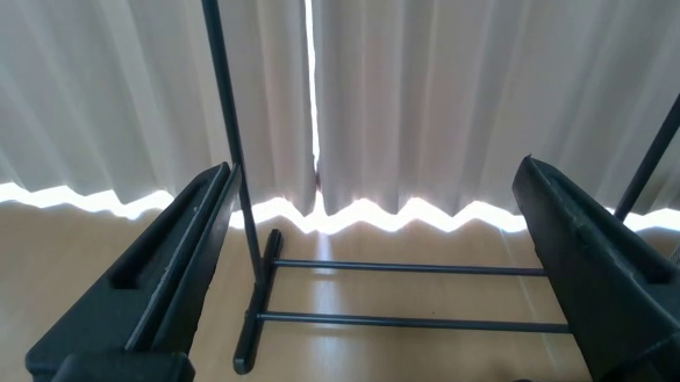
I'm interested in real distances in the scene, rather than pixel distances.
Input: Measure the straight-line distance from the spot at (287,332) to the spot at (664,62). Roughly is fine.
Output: About 1007 mm.
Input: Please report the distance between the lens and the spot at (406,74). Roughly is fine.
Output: About 851 mm.
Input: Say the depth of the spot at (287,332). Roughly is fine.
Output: About 821 mm.
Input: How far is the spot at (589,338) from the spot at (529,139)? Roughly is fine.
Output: About 895 mm.
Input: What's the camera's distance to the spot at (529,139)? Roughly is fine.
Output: About 934 mm.
